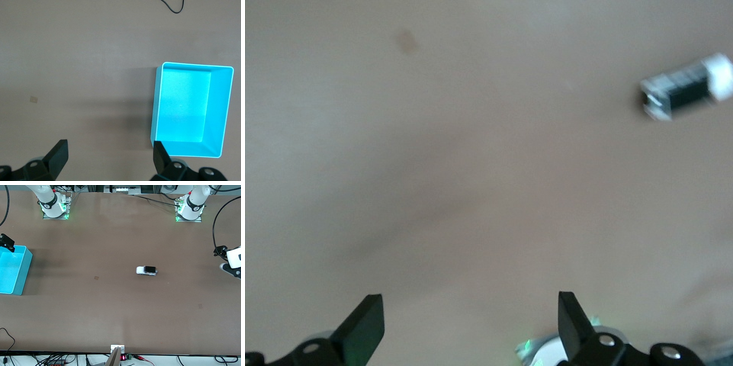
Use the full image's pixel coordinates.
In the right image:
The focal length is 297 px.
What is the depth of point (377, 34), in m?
0.40
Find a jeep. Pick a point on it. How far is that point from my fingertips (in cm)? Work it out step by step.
Where the fingertips would meet: pixel (472, 298), depth ≈ 16.4 cm
Jeep: pixel (687, 86), depth ≈ 44.2 cm
Forward = object depth - fingertip depth = 44.2 - 16.4 = 27.8 cm
Right of the fingertips ≈ 30.7 cm
Down from the fingertips ≈ -21.3 cm
Distance = √(forward² + right² + down²) = √(27.8² + 30.7² + (-21.3)²) = 46.6 cm
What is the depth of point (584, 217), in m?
0.54
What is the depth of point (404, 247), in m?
0.54
